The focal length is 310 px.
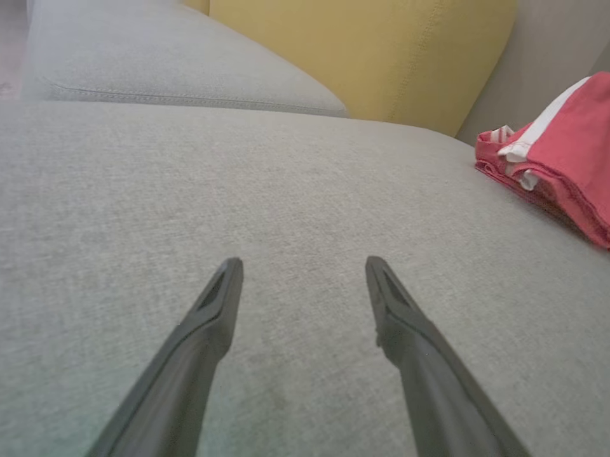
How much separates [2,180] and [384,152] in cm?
29.7

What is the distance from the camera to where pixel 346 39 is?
722 millimetres

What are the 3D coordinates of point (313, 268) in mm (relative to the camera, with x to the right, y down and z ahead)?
(4, 20, 153)

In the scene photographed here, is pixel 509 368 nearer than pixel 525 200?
Yes

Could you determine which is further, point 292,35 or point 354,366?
point 292,35

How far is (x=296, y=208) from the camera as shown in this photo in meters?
0.188

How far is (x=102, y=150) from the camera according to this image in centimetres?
18.7

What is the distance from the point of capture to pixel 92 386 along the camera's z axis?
0.290 ft

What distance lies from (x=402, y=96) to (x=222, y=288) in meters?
0.682

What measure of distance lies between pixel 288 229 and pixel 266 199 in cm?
2.8

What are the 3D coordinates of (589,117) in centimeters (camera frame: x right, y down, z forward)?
(28.2, -11.1, 30.2)

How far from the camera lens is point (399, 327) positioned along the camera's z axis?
0.077 metres

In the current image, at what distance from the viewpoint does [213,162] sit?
207mm

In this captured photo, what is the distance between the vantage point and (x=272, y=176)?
21.1cm

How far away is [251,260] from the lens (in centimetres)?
14.6

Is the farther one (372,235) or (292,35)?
(292,35)

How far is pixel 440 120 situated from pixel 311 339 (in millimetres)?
779
